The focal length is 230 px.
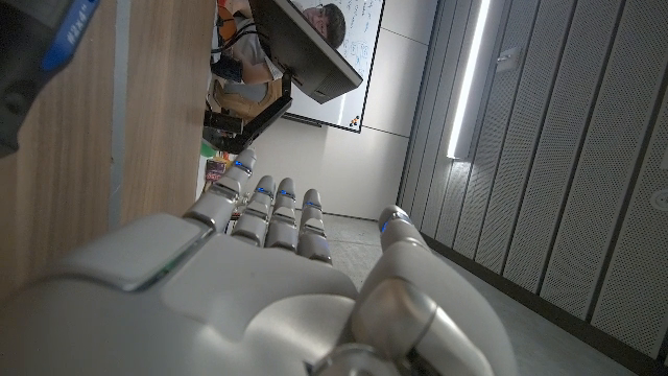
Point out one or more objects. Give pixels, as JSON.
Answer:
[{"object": "blue marker", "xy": [52, 52]}]

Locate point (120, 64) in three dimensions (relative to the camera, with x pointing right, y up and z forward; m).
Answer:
(-0.187, 0.107, 0.207)

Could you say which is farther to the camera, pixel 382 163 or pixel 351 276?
pixel 382 163

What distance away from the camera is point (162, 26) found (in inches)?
10.51

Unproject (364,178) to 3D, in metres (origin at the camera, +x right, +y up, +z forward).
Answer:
(0.362, 0.148, 2.369)

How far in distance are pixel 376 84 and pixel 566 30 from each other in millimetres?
1312

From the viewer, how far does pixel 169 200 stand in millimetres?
352

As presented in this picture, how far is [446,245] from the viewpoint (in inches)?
70.92

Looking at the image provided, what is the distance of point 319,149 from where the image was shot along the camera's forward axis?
7.244 ft

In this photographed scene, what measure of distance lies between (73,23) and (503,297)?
67.39 inches

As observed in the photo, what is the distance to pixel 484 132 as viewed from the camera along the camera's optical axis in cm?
162.3

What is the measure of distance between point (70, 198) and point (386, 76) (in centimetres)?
246.4

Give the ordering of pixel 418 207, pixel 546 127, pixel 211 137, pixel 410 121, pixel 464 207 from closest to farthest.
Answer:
pixel 211 137 < pixel 546 127 < pixel 464 207 < pixel 418 207 < pixel 410 121

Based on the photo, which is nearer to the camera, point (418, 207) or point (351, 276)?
point (351, 276)

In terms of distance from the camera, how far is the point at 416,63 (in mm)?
2315

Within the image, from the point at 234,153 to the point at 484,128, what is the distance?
168.0cm

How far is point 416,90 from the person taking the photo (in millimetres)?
2358

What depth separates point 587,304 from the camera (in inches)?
40.02
